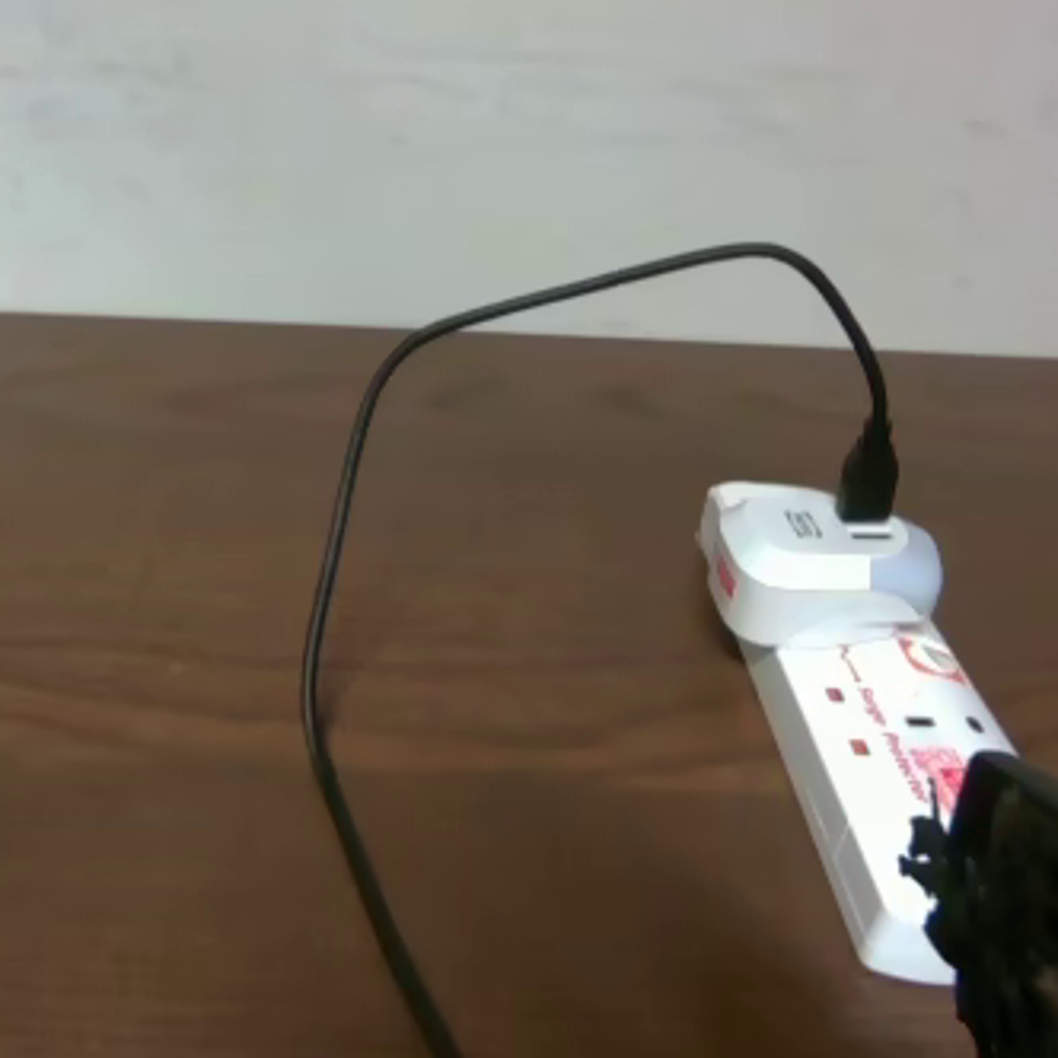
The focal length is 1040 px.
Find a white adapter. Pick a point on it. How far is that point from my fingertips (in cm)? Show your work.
Where the fingertips would meet: pixel (402, 865), depth ≈ 9.5 cm
White adapter: pixel (820, 581), depth ≈ 32.8 cm
Forward = object depth - fingertip depth = 32.8 - 9.5 = 23.3 cm
Right of the fingertips ≈ 13.2 cm
Down from the fingertips ≈ -0.4 cm
Total distance = √(forward² + right² + down²) = √(23.3² + 13.2² + (-0.4)²) = 26.8 cm
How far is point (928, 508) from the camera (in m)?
0.46
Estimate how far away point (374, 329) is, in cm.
61.7
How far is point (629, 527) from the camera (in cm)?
43.7
